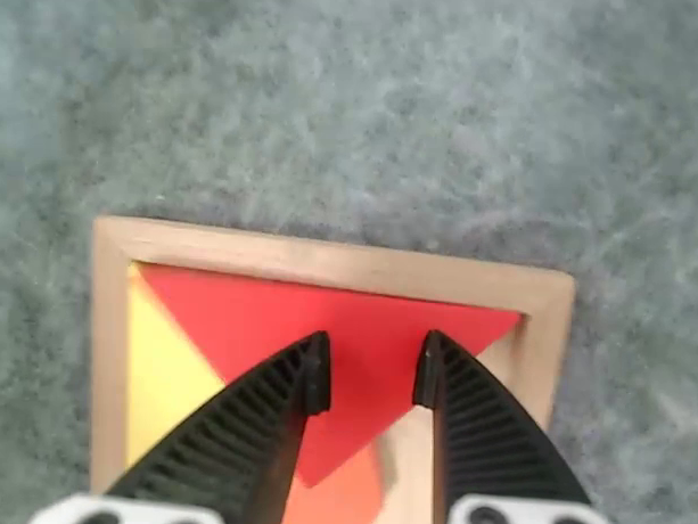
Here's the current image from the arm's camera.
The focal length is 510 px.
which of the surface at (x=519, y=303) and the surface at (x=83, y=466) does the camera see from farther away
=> surface at (x=83, y=466)
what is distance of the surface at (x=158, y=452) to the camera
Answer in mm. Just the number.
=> 85
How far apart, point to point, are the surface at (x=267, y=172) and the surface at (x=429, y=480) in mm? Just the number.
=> 97
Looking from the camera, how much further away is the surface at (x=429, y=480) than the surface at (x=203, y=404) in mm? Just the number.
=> 48
